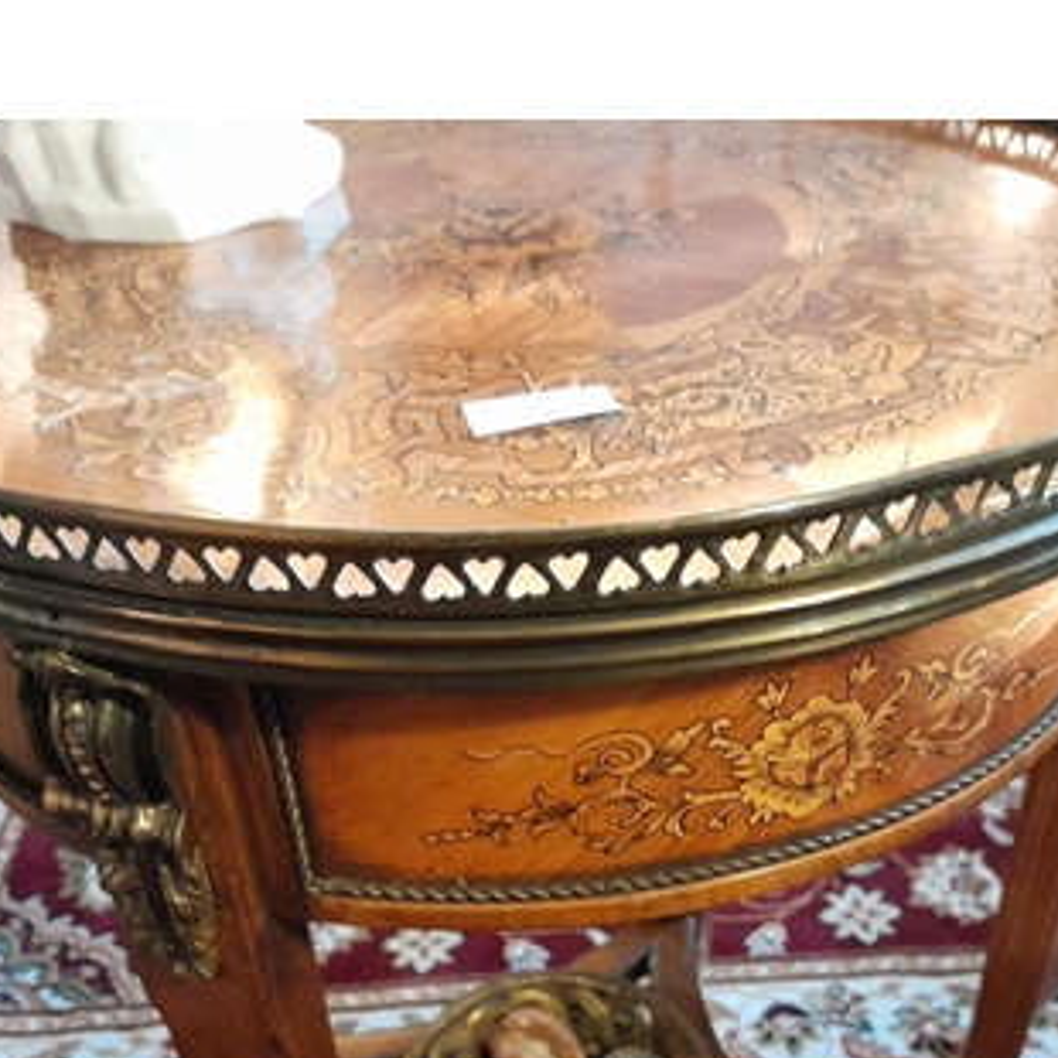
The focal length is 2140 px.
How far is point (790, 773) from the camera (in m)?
0.702
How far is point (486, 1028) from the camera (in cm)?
107.0
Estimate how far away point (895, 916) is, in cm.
138.1
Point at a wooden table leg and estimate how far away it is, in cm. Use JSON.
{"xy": [1011, 998], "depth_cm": 91.2}
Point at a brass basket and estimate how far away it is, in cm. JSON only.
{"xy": [598, 1035], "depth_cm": 108.4}
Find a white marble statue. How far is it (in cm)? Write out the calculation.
Pixel: (158, 175)
Edges: (1, 175), (339, 172)
Span in pixels = sqrt((339 - 1)**2 + (175 - 172)**2) = 338 px
True span ~ 13.0 cm
Depth = focal length * true span / span in pixels = 2140 * 13.0 / 338 = 82.3 cm
